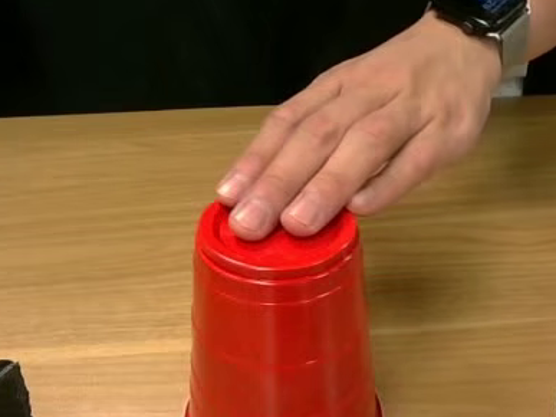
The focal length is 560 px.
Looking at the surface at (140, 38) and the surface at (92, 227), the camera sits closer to the surface at (92, 227).
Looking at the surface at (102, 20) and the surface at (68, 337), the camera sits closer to the surface at (68, 337).
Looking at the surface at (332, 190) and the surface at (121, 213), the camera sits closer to the surface at (332, 190).
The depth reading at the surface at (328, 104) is 0.247 m.
